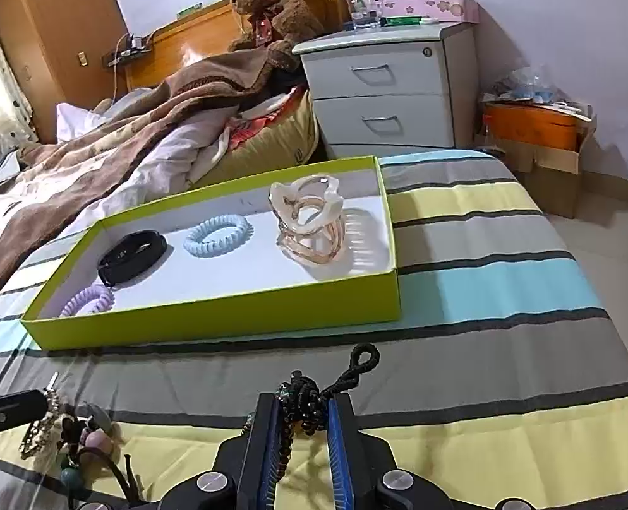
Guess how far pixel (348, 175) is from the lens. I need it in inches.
12.4 inches

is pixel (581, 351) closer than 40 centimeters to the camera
yes

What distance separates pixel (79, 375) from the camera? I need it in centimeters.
22.3 centimeters

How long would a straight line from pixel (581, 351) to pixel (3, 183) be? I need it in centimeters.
222.2 centimeters

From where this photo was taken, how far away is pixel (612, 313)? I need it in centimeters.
72.6 centimeters

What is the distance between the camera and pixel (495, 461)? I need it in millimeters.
128 millimeters

